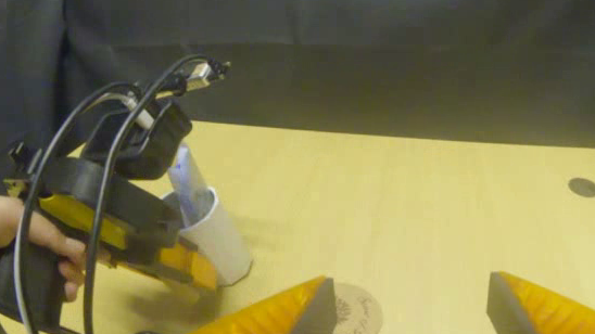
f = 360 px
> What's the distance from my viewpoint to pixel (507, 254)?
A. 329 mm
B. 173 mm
A
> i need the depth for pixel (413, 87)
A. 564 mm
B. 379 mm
A
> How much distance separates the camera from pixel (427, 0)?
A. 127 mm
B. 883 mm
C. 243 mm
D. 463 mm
D
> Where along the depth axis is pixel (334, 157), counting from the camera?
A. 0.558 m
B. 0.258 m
A
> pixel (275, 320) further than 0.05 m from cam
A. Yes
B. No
A
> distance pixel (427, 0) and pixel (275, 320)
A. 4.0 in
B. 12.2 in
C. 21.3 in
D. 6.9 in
C
